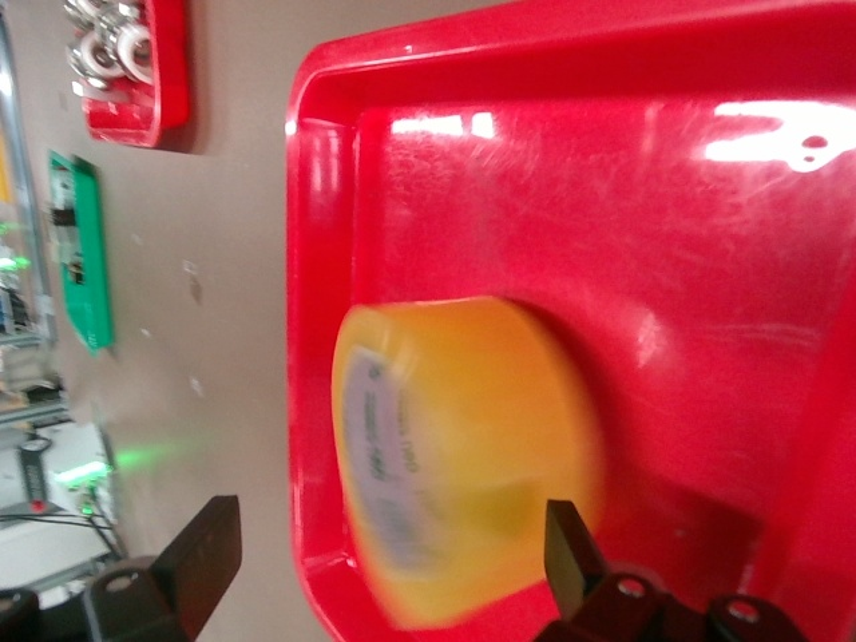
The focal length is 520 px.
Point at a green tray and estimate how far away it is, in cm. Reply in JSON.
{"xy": [94, 321], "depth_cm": 88.7}
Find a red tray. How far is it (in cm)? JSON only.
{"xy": [629, 167], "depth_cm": 16.2}
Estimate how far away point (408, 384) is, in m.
0.153
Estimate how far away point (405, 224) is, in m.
0.250
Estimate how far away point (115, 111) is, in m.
0.606
